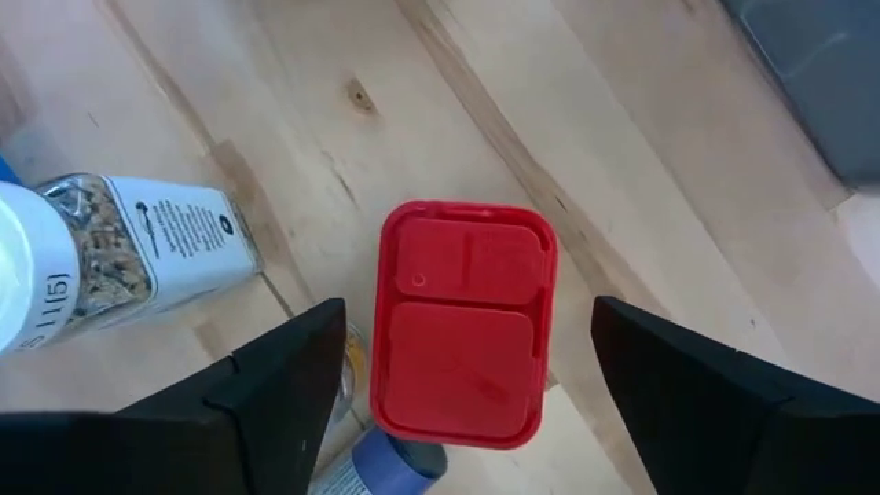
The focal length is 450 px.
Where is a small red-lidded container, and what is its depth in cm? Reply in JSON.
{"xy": [466, 327], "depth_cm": 11.9}
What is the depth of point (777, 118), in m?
0.18
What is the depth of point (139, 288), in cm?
13.2
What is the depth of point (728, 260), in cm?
18.9
